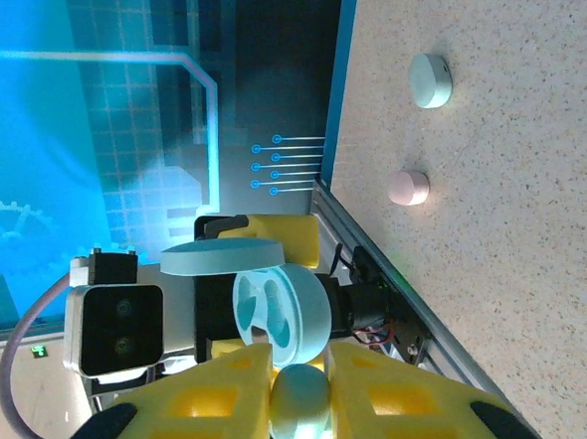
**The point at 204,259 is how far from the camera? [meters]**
Approximately 0.131 m.

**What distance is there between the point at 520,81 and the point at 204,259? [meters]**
Approximately 0.322 m.

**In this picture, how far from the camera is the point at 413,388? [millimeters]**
Approximately 70 mm.

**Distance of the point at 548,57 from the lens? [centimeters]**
Approximately 29.9 cm.

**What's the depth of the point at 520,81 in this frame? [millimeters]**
Approximately 325 mm.

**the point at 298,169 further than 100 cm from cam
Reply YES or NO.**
NO.

